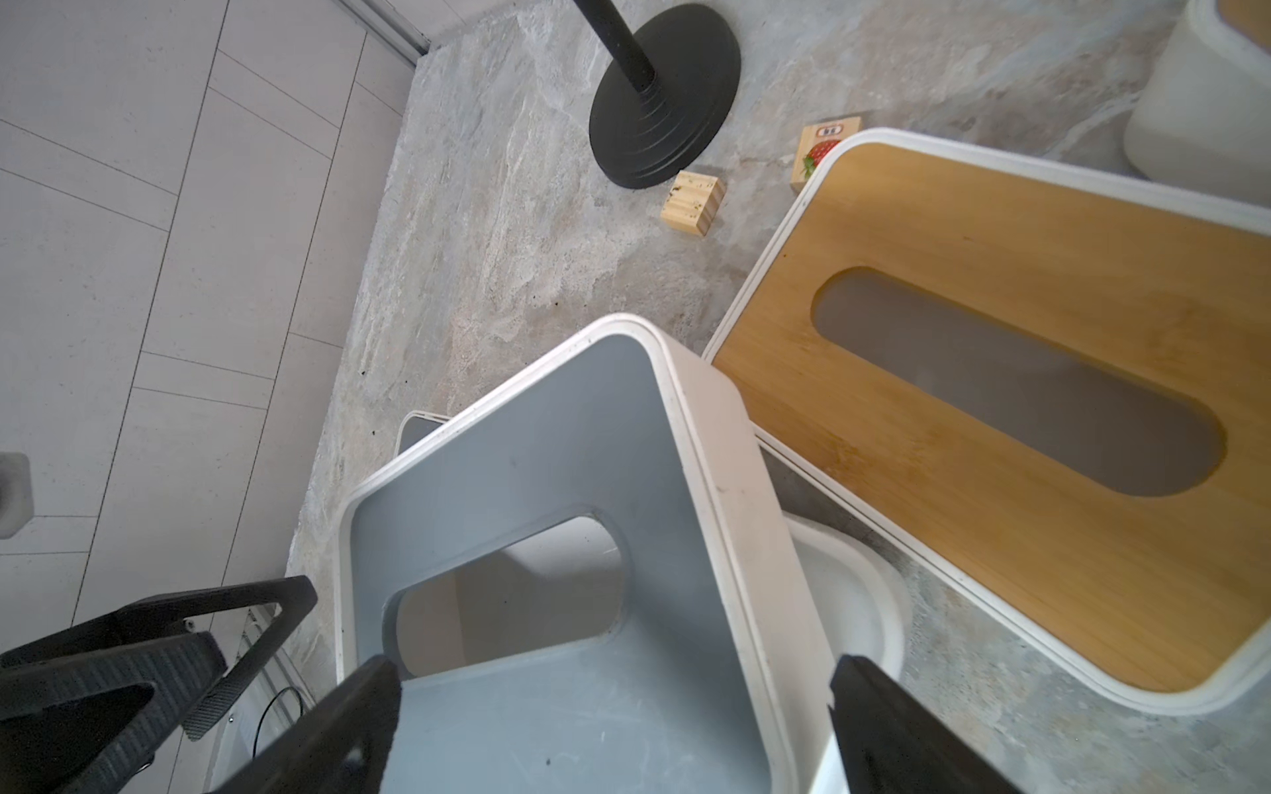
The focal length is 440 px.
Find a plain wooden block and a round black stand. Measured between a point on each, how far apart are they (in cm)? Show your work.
Plain wooden block: at (690, 208), depth ≈ 28.2 cm
Round black stand: at (668, 84), depth ≈ 30.7 cm
Offset in the image plane ≈ 9.2 cm
Depth offset = 30.7 − 28.2 = 2.5 cm
Distance = √(offset in the image plane² + depth offset²) = √(9.2² + 2.5²) = 9.5 cm
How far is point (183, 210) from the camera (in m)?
0.484
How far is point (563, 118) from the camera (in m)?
0.389
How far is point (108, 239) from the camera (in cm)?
45.1
